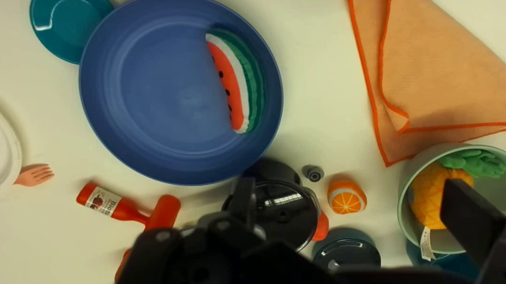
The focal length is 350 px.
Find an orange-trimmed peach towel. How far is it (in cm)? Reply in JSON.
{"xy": [449, 96], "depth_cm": 48.3}
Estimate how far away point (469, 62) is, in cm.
46.0
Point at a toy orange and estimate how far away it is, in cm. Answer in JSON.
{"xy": [346, 195], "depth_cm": 50.6}
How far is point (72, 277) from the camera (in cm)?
60.7
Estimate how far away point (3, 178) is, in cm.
49.5
